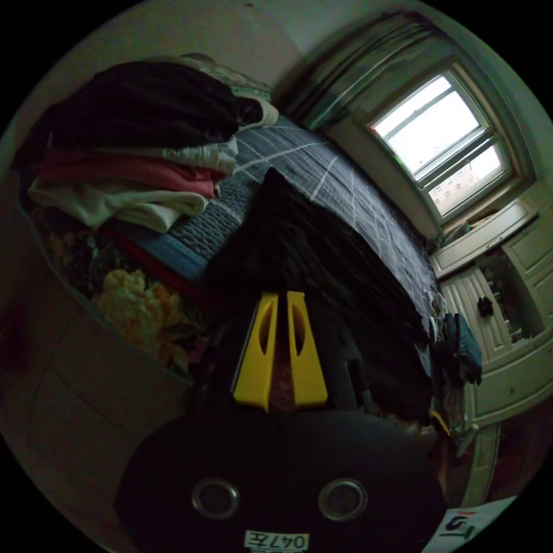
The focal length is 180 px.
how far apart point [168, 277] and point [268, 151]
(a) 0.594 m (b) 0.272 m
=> (a) 0.594 m
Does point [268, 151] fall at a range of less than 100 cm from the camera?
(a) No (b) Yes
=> (b) Yes
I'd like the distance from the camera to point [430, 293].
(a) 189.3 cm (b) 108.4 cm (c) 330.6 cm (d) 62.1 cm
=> (b) 108.4 cm
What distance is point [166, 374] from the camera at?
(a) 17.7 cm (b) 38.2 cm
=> (a) 17.7 cm
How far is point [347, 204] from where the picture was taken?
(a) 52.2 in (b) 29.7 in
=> (b) 29.7 in
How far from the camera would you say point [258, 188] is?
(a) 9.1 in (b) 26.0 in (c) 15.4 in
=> (c) 15.4 in
